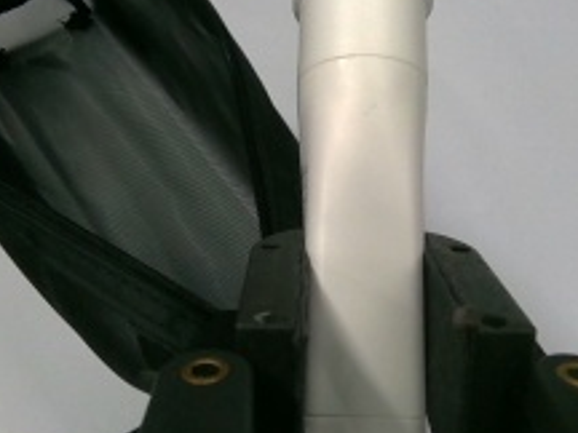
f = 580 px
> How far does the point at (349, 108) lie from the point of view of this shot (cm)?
Approx. 11.0 cm
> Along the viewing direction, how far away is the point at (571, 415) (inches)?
Approx. 2.4 in
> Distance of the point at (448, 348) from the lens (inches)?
Approx. 3.1 in
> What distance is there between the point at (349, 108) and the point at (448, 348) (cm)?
Approx. 5.0 cm
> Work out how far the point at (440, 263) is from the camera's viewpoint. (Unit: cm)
Approx. 9.2 cm
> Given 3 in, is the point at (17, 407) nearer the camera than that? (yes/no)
No
